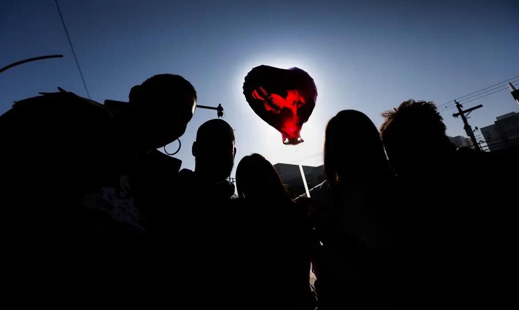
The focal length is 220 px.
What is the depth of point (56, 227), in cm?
53.8
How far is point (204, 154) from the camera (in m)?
1.122
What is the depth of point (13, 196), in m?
0.515
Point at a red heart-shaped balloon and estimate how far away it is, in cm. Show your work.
Pixel: (281, 98)
Opposite edges: (255, 67), (302, 141)
Apparent span = sqrt((302 - 255)**2 + (141 - 67)**2) = 88 px
Physical span ~ 44.0 cm
Distance = focal length * physical span / apparent span = 220 * 44.0 / 88 = 110.0 cm
